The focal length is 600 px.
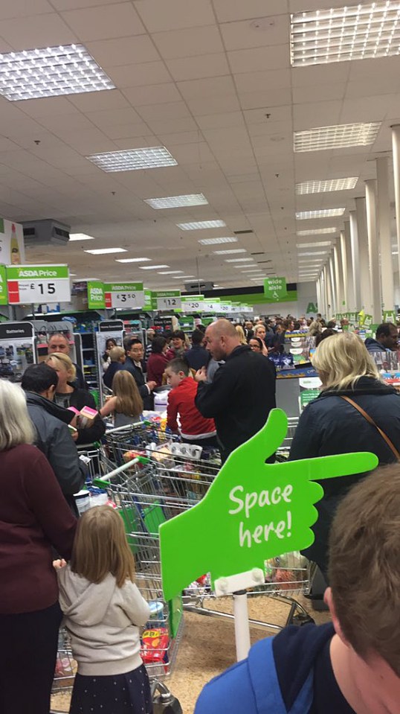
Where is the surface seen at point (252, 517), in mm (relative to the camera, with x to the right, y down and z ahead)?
(111, 338, 1270)

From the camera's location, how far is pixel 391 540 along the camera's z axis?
62cm

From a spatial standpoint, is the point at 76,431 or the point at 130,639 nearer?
the point at 130,639

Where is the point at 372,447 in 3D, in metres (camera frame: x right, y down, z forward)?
(0.67, 0.35, 2.31)

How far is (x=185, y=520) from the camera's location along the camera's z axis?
45.5 inches

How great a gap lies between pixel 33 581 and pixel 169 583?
125 cm

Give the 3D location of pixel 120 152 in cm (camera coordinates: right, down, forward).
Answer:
(-113, -293, 859)

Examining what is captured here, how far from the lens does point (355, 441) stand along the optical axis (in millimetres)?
2314

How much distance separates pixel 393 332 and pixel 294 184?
18.2ft

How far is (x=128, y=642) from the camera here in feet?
7.48

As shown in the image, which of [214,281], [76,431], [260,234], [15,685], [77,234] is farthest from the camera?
[214,281]

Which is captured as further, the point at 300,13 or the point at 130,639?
the point at 300,13

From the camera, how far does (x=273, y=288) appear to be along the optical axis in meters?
26.1

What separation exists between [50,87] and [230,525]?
6186 mm

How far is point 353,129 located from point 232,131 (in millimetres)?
1934

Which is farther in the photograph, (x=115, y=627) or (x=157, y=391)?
(x=157, y=391)

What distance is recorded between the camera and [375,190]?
12.2 m

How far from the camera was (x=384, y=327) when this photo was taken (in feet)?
23.6

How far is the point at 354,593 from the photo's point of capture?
0.64 m

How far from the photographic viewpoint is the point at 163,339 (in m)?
8.81

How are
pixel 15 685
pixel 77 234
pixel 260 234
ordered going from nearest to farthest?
pixel 15 685 → pixel 77 234 → pixel 260 234

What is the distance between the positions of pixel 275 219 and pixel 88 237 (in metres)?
4.80

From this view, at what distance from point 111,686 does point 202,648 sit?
3.27ft
